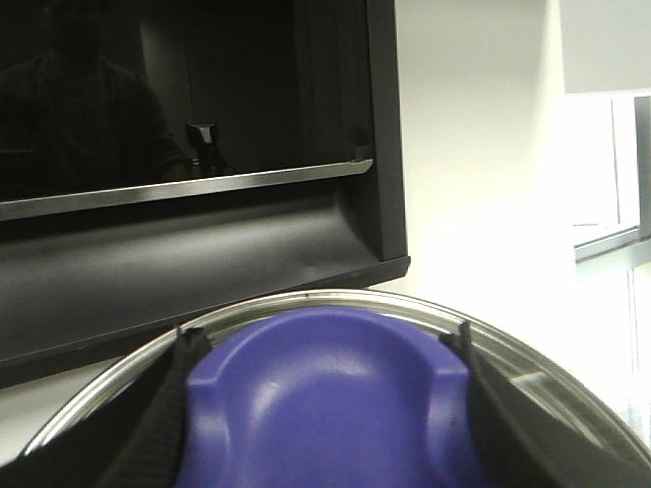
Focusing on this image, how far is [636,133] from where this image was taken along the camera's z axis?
1.418 metres

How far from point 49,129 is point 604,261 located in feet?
4.529

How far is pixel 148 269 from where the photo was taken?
43.5 cm

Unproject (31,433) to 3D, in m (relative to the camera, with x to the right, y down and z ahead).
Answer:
(-0.252, 0.181, 0.429)

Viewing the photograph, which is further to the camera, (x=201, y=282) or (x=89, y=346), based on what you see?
(x=201, y=282)

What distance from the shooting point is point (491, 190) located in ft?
2.192

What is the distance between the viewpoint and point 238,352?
0.092m

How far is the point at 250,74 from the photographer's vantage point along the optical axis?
460 millimetres

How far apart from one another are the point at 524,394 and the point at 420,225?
533mm

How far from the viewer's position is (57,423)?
0.441 feet

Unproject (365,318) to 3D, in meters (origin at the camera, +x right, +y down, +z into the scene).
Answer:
(0.008, 0.019, 0.100)

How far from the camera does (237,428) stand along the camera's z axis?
86 mm

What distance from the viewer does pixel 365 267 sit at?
1.720 ft

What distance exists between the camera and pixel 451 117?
2.053ft

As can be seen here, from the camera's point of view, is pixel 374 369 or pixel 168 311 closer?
pixel 374 369

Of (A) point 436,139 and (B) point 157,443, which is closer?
(B) point 157,443

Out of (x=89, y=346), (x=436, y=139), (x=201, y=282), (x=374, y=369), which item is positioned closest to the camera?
(x=374, y=369)

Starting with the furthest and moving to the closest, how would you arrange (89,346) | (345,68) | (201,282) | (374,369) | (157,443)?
(345,68), (201,282), (89,346), (374,369), (157,443)

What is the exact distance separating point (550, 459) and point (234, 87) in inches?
17.07

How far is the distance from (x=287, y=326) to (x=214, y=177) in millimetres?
362

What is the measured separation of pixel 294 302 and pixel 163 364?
0.078 meters

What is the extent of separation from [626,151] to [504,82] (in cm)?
98.8

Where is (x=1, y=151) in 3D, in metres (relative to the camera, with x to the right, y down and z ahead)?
(-0.244, -0.052, 0.377)
